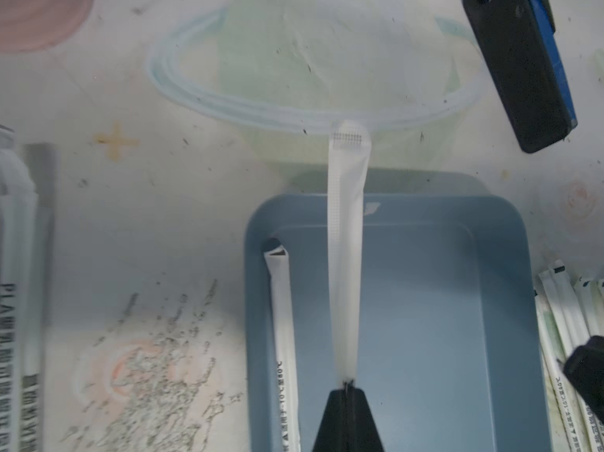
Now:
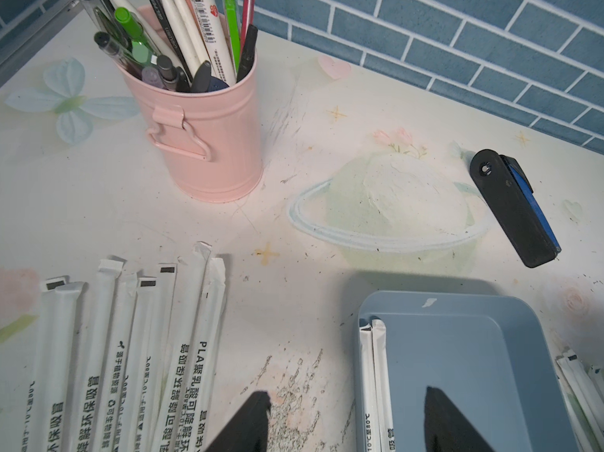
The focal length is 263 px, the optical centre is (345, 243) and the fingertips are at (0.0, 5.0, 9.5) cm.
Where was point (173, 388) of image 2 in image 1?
out of view
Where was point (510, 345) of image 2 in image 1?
[483, 263]
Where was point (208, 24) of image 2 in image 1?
out of view
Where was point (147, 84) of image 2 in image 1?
out of view
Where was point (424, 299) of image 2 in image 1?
[364, 205]
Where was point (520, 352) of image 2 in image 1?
[494, 268]
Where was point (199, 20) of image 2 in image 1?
out of view
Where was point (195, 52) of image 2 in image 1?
out of view
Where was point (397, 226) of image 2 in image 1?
[337, 92]
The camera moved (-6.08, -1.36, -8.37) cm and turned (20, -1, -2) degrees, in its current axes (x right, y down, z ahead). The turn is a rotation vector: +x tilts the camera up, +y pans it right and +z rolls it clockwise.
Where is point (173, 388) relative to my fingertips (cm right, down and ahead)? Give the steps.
In image 1: out of view, so can't triangulate
Estimated depth ≈ 19.9 cm
Right of the camera ≈ -13.1 cm
Down from the camera ≈ 10.2 cm
Offset = (right, down, depth) - fingertips = (-13.1, 10.2, 19.9) - (0.0, 5.0, 9.5) = (-13.1, 5.2, 10.4) cm
If I closed now, would that point be between the fingertips? no
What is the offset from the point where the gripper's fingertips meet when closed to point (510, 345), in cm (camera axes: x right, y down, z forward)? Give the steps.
In image 1: (483, 263)
Lens distortion: small, but non-square pixels can throw off triangulation
Estimated depth ≈ 27.8 cm
Right of the camera ≈ 17.5 cm
Down from the camera ≈ 10.1 cm
Offset = (right, down, depth) - fingertips = (17.5, 10.1, 27.8) - (0.0, 5.0, 9.5) = (17.5, 5.1, 18.3) cm
If I closed now, would that point be between the fingertips? no
